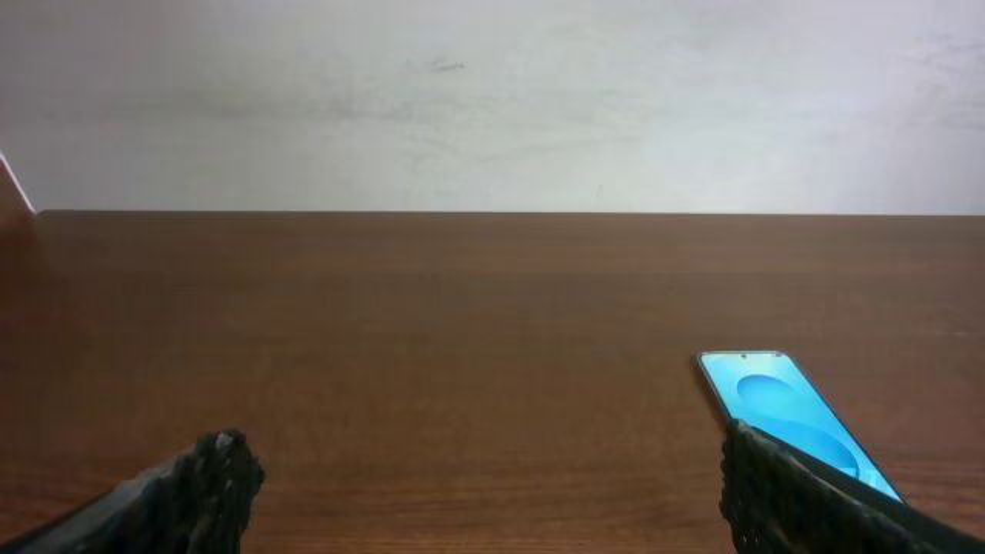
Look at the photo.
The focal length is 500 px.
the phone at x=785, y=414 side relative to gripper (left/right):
right
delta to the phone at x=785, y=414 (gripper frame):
right by 0.190 m, down by 0.150 m, forward by 0.180 m
